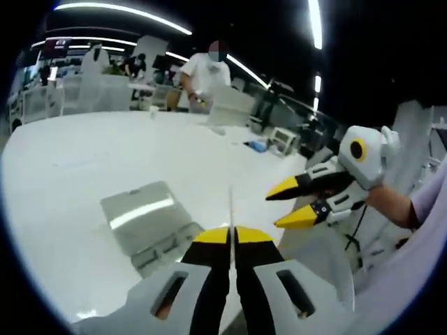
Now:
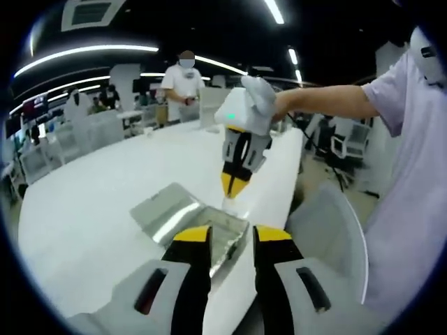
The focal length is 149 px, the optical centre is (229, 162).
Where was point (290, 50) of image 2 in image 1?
[317, 77]
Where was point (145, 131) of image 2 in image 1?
[150, 109]
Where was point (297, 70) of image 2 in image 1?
[316, 98]
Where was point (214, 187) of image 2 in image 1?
[204, 197]
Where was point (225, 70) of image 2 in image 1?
[248, 76]
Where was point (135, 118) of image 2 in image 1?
[145, 93]
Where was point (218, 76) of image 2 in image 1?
[239, 79]
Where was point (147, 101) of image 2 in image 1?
[163, 80]
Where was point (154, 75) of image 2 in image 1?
[177, 57]
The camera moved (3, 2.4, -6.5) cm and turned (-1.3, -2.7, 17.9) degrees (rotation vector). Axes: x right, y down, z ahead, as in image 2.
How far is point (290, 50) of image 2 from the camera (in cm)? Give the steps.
Match in image 1: (317, 77)
Lens distortion: too large to triangulate
Estimated depth ≈ 304.2 cm
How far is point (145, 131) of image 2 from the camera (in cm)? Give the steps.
Match in image 1: (150, 109)
Lens distortion: too large to triangulate
Estimated depth ≈ 96.1 cm
